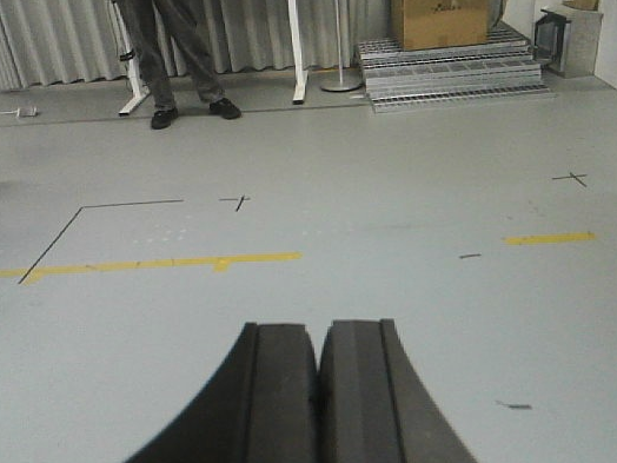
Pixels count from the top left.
Find the depth of the point at [260, 292]. Give it in cm. A rough figure will do. Don't use digits.
One hundred seventy centimetres.
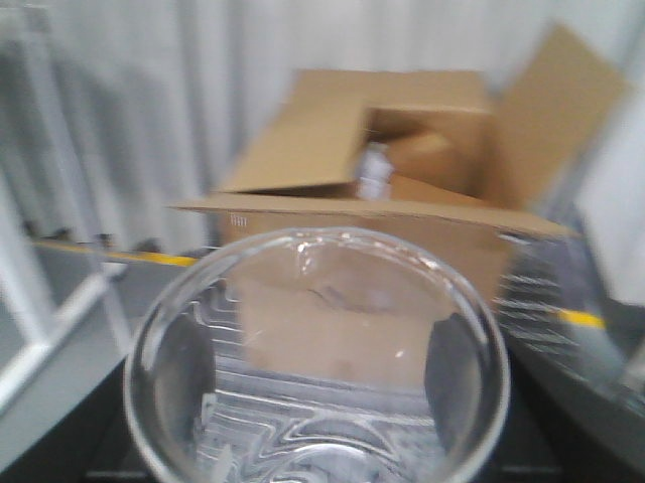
Find the depth of the point at [552, 399]. Give it in cm. A rough figure will do. Don't use digits.
Eight centimetres.
